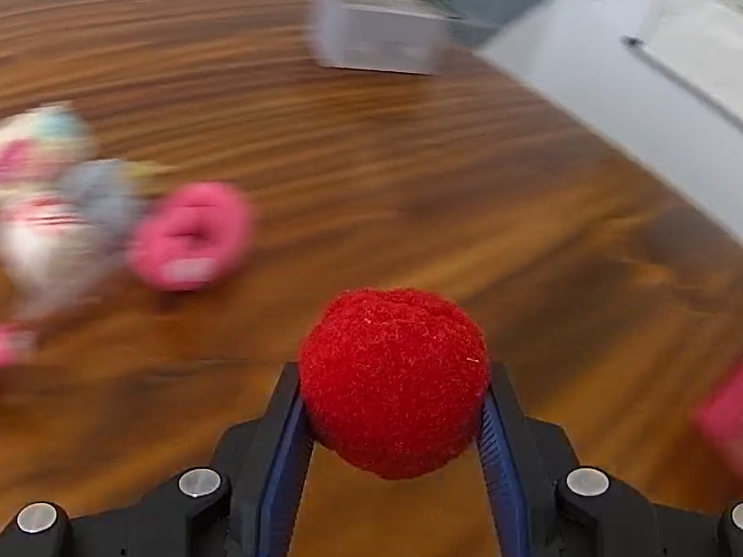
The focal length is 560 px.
The camera's distance to the fuzzy red ball located at (393, 366) comes out to 103 mm.
In reality, the fuzzy red ball located at (393, 366) is 38 mm wide.
